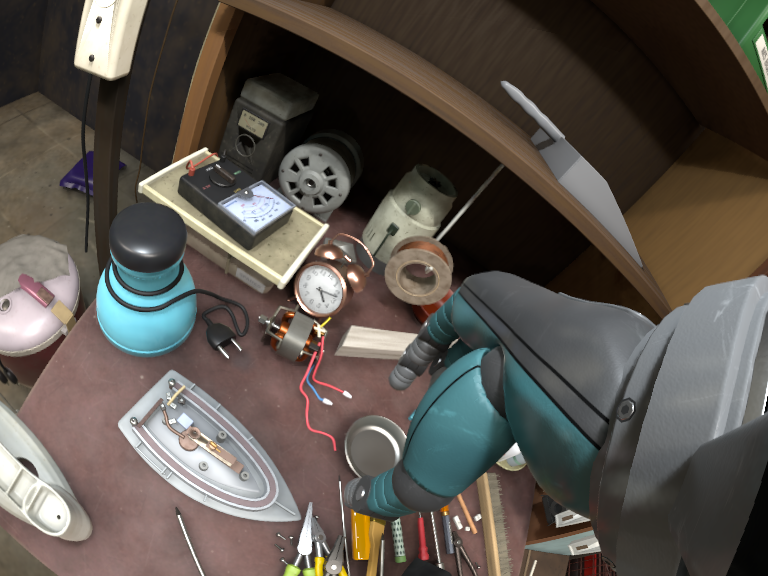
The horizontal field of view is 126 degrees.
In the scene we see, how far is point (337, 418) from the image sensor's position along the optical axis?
0.401 m

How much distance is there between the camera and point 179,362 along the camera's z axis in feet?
1.101

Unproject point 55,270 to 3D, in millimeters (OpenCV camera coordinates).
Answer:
(-650, -35, 473)

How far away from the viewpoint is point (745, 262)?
32.5cm

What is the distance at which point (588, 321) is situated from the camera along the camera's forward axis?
0.212 feet

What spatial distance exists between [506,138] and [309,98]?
32.6 centimetres

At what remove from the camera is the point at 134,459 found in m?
0.247

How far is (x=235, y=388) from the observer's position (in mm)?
356

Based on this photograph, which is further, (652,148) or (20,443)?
(652,148)

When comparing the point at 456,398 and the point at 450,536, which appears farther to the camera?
the point at 450,536

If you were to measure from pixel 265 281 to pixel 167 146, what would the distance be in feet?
3.352

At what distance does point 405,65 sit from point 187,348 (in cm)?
42.7

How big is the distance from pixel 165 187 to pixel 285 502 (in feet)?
1.330

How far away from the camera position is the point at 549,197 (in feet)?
1.191

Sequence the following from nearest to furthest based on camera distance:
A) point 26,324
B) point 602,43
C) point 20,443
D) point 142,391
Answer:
point 20,443
point 142,391
point 26,324
point 602,43

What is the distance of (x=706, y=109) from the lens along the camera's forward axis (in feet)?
1.306

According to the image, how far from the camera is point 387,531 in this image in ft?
1.094

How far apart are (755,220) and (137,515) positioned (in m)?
0.886

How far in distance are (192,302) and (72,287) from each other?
440 millimetres

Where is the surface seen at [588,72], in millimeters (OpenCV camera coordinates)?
(406, -428, 518)

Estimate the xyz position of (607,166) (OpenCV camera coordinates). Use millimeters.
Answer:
(488, -265, 623)

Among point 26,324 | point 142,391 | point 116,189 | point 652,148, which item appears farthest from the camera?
point 652,148

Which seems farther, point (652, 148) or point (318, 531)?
point (652, 148)
